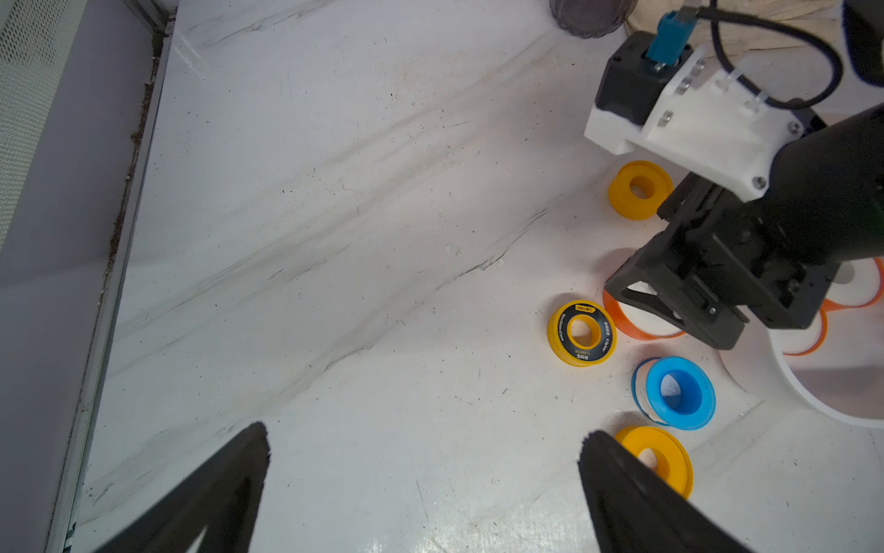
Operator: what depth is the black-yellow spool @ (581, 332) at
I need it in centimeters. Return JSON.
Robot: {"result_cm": 29.2}
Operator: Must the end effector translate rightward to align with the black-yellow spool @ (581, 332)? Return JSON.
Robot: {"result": true}
